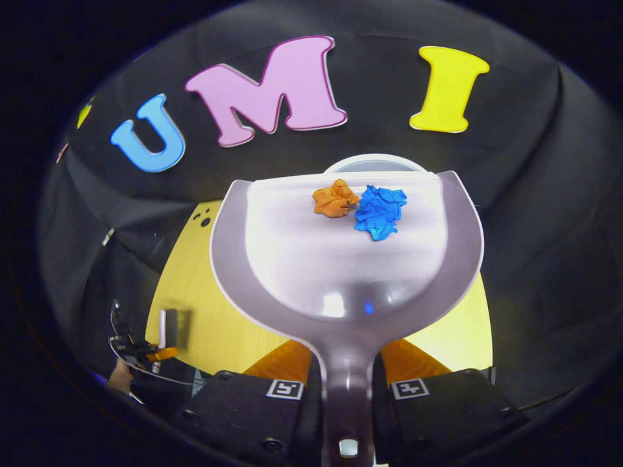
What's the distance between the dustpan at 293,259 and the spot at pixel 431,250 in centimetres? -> Around 11 centimeters.
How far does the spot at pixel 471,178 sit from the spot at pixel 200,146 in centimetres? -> Around 71 centimeters.
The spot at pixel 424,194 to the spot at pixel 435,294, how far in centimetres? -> roughly 9 centimeters
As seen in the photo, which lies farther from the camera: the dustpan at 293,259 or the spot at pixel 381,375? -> The dustpan at 293,259.
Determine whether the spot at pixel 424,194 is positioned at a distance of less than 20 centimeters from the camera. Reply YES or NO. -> YES
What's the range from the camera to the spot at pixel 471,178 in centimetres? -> About 40 centimeters from the camera.
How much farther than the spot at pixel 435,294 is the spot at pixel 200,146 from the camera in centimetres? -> Estimated 32 centimeters.
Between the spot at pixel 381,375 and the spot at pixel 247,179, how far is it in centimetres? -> Roughly 58 centimeters in a straight line.
